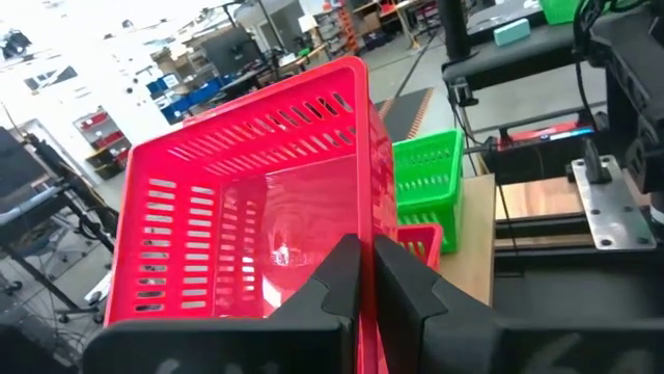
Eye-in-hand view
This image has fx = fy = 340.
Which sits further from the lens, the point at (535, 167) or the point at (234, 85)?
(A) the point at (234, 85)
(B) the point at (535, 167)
(A) the point at (234, 85)
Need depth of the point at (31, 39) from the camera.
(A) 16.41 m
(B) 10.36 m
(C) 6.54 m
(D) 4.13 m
(D) 4.13 m
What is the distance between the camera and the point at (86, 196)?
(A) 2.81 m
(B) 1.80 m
(A) 2.81 m
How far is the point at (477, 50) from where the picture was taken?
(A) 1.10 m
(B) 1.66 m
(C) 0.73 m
(C) 0.73 m
